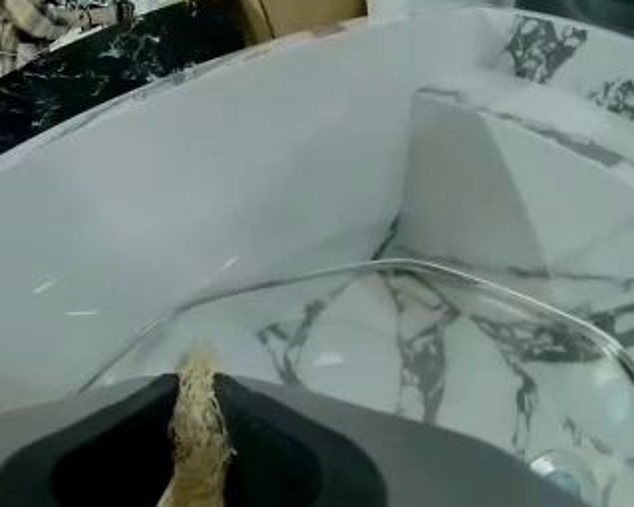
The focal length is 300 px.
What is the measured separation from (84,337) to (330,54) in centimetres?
17.7

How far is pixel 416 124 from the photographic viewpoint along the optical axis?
175 mm

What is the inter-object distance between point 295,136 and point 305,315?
0.421 ft

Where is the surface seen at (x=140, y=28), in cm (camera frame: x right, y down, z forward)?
(-25.4, -37.1, 34.9)

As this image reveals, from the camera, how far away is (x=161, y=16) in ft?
1.187

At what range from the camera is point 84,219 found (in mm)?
88

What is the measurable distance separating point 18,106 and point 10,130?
4.4 cm

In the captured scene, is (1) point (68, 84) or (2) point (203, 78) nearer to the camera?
(2) point (203, 78)

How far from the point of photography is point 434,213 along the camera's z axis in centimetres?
20.2

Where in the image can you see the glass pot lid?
(511,352)

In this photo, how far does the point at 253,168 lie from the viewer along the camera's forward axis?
0.411 ft

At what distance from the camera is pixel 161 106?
0.280 ft

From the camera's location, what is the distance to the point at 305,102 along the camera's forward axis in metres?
0.123

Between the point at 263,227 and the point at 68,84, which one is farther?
the point at 68,84

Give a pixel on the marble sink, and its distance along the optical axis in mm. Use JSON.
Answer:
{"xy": [152, 193], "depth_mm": 101}

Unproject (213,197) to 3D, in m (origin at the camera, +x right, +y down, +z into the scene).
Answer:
(-0.042, -0.024, 0.121)

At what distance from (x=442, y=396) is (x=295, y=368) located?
0.292ft

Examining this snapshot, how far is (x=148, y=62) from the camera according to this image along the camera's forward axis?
388 millimetres

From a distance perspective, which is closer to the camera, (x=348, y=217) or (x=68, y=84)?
(x=348, y=217)
